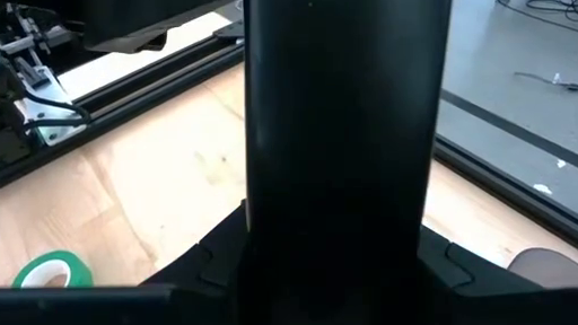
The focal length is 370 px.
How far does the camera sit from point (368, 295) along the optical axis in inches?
2.98

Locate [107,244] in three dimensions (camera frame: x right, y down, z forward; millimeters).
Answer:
(-183, 82, 363)

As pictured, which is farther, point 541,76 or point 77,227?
point 541,76

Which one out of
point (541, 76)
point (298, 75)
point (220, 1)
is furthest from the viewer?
point (541, 76)

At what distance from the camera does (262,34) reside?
0.061m

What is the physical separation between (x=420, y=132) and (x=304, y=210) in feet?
0.084

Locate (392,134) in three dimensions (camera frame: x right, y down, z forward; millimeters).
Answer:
(18, -5, 66)

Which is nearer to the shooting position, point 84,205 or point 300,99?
point 300,99

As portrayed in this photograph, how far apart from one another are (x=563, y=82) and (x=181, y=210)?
7.115 feet

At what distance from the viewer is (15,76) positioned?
37.1 centimetres

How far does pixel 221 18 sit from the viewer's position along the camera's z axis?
63.6cm

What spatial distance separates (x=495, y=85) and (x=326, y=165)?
7.025ft

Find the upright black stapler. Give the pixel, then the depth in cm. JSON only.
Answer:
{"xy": [346, 113], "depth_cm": 6.5}

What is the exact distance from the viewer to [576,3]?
234.0cm

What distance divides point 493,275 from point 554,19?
2.887 meters

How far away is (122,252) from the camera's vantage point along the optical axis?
1.170ft

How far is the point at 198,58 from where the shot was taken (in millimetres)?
556

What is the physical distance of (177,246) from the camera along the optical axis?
35.8 centimetres
